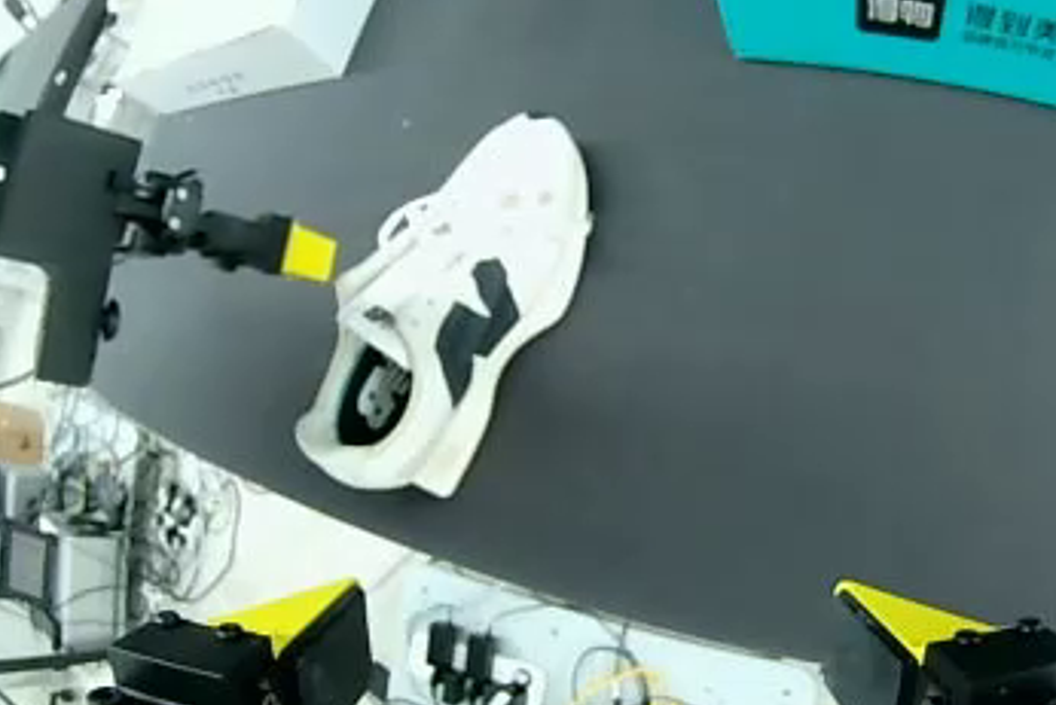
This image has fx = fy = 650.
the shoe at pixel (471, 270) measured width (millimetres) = 119
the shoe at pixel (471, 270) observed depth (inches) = 16.0
